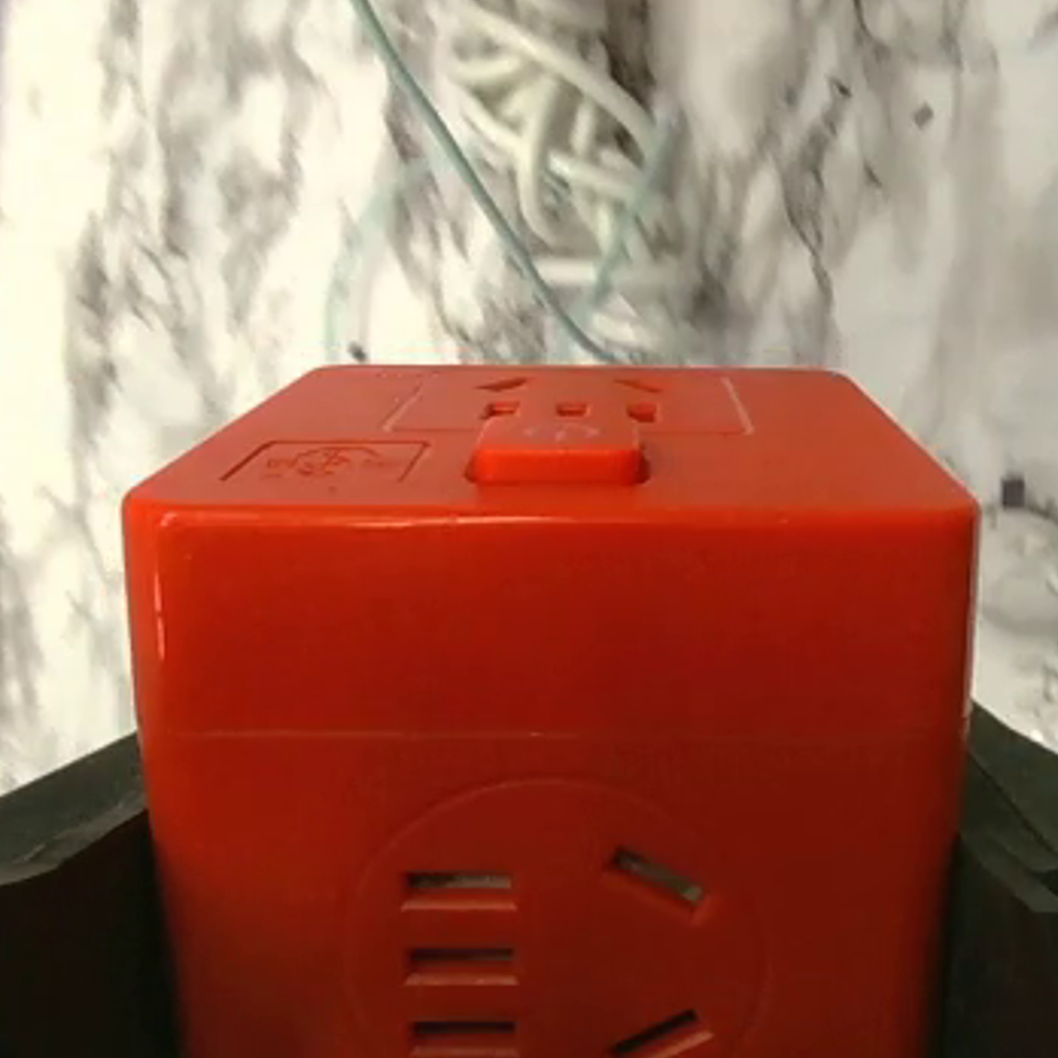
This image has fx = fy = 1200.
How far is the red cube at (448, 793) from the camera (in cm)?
8.8
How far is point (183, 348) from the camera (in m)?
0.485
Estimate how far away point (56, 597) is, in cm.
53.5
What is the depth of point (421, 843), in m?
0.086
